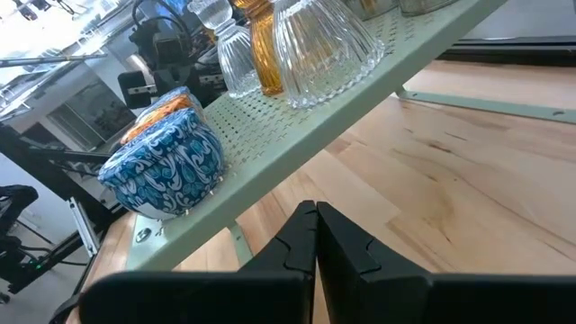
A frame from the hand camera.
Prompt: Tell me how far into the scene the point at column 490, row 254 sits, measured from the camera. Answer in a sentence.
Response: The point at column 490, row 254 is at a depth of 7.9 inches.

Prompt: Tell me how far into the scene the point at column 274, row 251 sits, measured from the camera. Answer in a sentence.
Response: The point at column 274, row 251 is at a depth of 2.6 inches.

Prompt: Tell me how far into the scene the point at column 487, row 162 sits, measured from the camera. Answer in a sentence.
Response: The point at column 487, row 162 is at a depth of 10.2 inches.

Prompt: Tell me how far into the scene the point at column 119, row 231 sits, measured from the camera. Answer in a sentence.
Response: The point at column 119, row 231 is at a depth of 26.4 inches.

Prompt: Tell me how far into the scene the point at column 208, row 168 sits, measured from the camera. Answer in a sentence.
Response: The point at column 208, row 168 is at a depth of 6.0 inches.

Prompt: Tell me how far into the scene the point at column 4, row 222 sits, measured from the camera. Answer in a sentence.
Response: The point at column 4, row 222 is at a depth of 26.8 inches.

